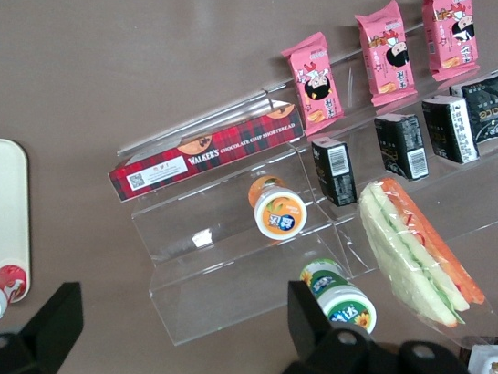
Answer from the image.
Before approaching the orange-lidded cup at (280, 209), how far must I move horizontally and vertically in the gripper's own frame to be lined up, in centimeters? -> 8.3 cm to the right / 2.3 cm down
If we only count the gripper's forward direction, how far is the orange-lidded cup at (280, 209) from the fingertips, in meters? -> 0.216 m
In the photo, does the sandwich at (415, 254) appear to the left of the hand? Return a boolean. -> False
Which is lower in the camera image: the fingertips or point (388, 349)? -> Point (388, 349)
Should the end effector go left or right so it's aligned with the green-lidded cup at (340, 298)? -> Right
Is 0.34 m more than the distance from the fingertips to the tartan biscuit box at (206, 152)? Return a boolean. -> True
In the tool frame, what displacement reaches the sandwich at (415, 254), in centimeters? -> 20.8 cm to the right / 5.7 cm down / 17.8 cm forward
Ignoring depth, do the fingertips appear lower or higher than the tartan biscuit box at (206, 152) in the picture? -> Lower
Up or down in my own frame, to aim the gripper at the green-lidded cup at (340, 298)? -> Down
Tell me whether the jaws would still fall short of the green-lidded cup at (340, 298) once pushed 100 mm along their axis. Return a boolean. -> True
